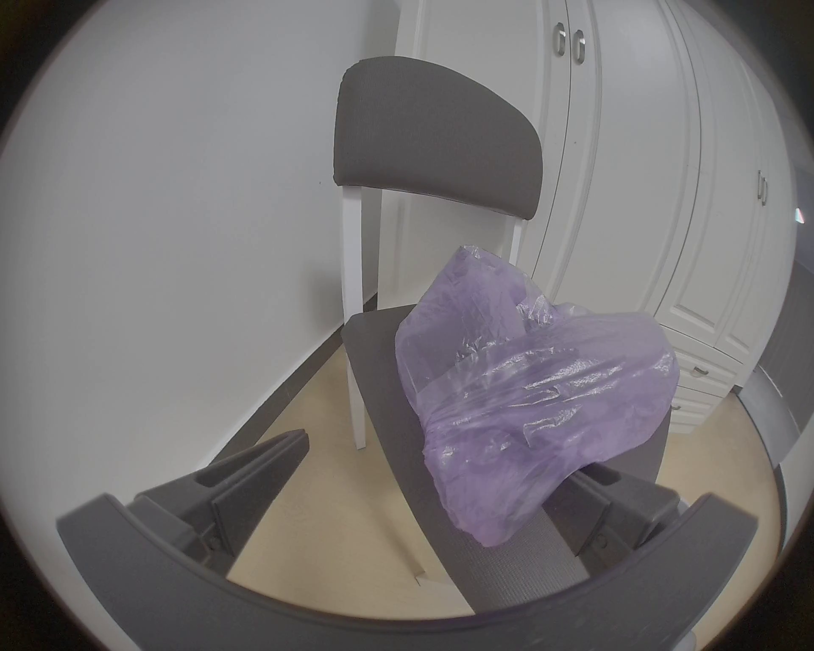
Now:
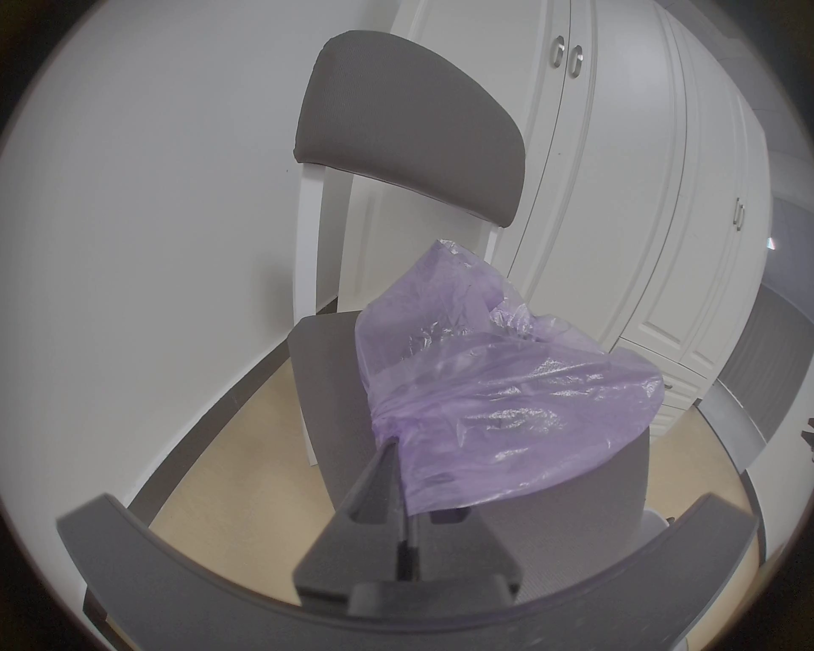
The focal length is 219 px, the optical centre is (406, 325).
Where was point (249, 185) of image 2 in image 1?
[288, 200]
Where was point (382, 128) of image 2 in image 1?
[406, 148]
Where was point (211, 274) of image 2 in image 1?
[263, 282]
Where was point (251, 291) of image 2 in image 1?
[298, 295]
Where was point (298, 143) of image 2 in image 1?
[336, 170]
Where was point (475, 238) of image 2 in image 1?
[501, 233]
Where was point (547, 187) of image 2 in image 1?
[566, 176]
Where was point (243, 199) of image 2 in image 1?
[285, 213]
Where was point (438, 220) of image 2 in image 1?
[465, 218]
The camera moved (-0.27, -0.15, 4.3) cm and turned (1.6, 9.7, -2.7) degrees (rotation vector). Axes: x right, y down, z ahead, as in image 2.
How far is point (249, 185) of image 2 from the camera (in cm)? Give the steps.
Same point in image 1: (288, 200)
Lens distortion: too large to triangulate
Depth by eye ~ 37.8 cm
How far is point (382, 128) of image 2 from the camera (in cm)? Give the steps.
Same point in image 1: (406, 148)
Lens distortion: too large to triangulate
Depth by eye ~ 17.9 cm
